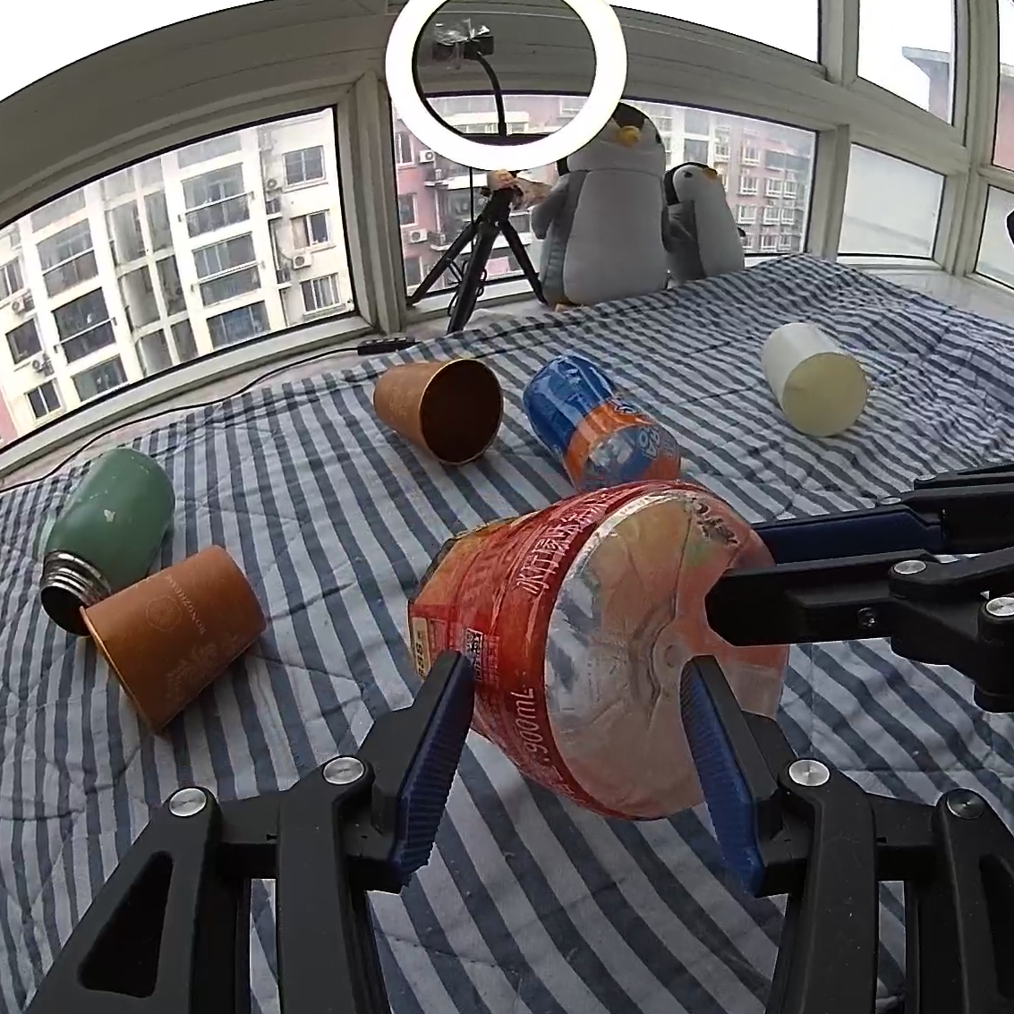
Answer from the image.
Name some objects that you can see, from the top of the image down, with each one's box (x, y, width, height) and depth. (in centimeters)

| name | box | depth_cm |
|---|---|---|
| penguin plush toy | [532, 103, 135, 202] | 63.5 |
| penguin plush toy | [664, 162, 81, 121] | 72.6 |
| black tripod | [409, 186, 132, 146] | 56.0 |
| white paper cup | [762, 322, 106, 115] | 39.3 |
| brown paper cup | [373, 358, 130, 106] | 38.9 |
| brown paper cup | [81, 547, 185, 184] | 19.0 |

